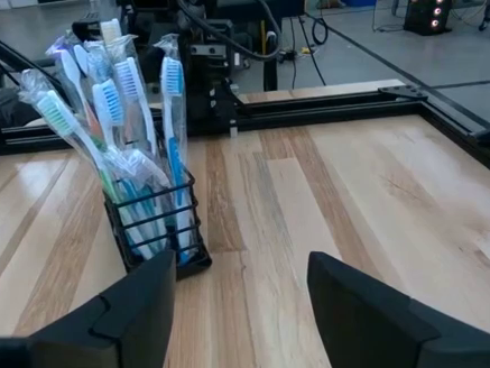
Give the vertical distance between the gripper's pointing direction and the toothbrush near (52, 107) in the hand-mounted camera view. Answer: up: 30 mm
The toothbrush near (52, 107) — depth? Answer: roughly 249 mm
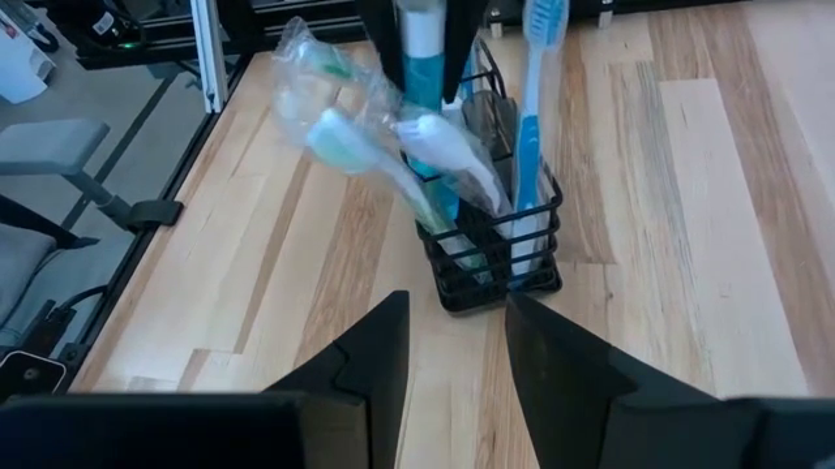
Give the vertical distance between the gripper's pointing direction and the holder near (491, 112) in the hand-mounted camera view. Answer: up: 35 mm
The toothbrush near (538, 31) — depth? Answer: roughly 176 mm
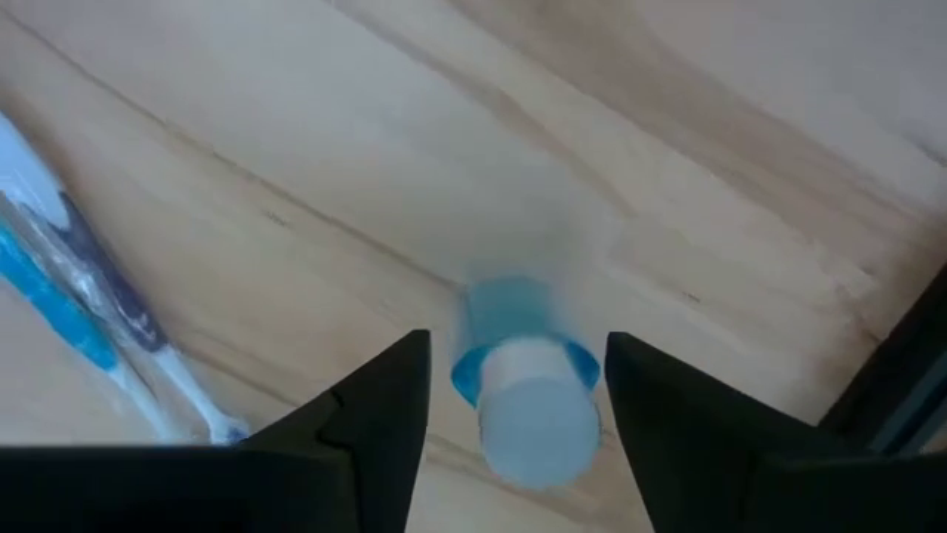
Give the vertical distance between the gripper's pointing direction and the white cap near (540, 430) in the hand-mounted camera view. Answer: down: 3 mm
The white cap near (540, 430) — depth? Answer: roughly 88 mm
